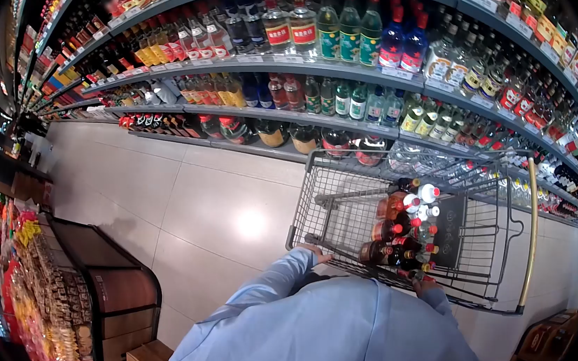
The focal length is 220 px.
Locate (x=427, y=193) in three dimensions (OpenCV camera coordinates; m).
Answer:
(0.532, 0.051, 0.700)

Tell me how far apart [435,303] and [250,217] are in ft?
3.998

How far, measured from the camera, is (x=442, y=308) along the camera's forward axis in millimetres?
355

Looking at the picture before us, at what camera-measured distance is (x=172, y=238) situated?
1445mm

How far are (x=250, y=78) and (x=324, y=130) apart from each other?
48.2 cm

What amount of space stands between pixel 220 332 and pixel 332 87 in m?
0.862

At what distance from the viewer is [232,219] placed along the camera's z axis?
4.715 feet

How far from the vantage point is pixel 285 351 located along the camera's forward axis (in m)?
0.162

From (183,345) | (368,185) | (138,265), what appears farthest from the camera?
(138,265)

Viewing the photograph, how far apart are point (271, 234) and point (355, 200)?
0.675 meters

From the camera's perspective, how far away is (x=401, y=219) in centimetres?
72.3

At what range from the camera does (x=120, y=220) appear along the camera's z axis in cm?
150.0

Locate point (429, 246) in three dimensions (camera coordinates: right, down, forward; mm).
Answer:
(476, 224, 589)

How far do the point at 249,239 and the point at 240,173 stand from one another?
45.7 cm

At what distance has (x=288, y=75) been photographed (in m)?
0.812

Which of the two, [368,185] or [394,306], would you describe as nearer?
[394,306]

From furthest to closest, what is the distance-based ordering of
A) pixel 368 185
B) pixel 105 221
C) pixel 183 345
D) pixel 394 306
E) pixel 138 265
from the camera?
pixel 105 221 > pixel 138 265 > pixel 368 185 > pixel 394 306 > pixel 183 345

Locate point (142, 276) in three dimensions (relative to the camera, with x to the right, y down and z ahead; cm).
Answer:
(-109.3, 73.0, 122.2)

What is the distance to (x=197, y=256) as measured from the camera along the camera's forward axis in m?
1.371

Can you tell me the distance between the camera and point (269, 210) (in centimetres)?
141.6

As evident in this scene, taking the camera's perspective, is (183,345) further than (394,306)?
No

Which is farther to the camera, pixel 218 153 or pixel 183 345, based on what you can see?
pixel 218 153

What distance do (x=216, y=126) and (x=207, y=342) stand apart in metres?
1.325
